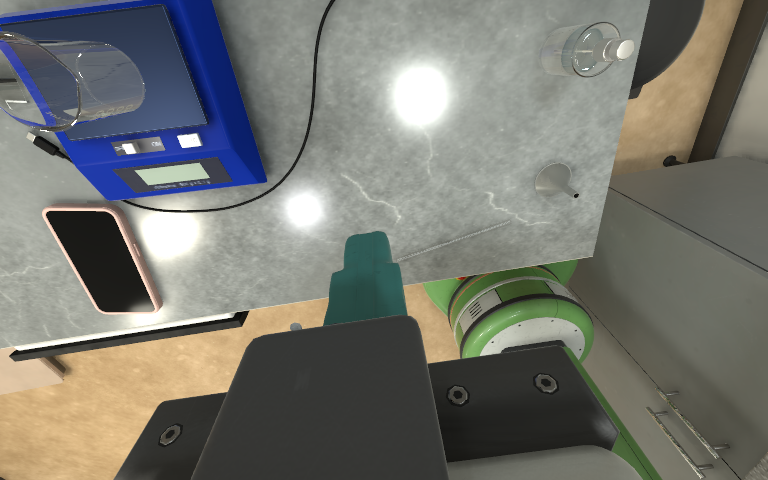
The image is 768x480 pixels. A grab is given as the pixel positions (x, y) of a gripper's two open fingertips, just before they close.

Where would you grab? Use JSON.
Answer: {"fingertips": [[584, 89], [606, 8]]}

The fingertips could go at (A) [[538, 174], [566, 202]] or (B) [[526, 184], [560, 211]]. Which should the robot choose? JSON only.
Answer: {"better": "A", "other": "slips"}

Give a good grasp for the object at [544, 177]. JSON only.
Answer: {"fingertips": [[555, 161], [561, 206]]}

